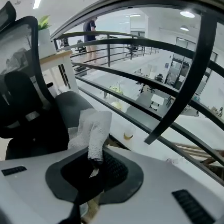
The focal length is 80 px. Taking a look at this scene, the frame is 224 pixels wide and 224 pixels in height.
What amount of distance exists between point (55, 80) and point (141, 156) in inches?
70.26

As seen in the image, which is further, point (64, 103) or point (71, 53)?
point (71, 53)

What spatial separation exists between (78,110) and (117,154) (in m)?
0.148

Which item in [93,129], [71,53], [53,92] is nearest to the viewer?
[93,129]

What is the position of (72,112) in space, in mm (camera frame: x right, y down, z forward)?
(-99, 2, 184)

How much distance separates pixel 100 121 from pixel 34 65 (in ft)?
1.296

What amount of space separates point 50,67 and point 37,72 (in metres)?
0.177

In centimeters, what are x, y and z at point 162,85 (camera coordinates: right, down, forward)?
(24.3, -11.7, 33.6)

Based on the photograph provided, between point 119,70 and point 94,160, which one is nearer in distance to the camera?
point 94,160

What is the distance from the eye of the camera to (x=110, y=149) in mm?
94

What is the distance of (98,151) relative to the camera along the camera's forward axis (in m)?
0.085

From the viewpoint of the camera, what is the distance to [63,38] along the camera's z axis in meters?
0.695

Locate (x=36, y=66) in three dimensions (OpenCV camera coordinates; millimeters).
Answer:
(-326, -203, 212)

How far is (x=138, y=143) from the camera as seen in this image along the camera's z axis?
0.654 metres

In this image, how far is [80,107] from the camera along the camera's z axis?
195mm

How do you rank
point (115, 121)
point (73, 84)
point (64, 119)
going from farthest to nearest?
point (115, 121), point (73, 84), point (64, 119)

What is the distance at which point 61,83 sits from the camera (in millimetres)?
1344

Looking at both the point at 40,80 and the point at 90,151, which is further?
the point at 40,80

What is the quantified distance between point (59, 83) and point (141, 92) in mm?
4783

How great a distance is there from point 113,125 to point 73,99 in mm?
581

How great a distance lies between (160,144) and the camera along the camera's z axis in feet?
2.091

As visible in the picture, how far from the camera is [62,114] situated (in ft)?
0.611

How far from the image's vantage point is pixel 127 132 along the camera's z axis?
616mm
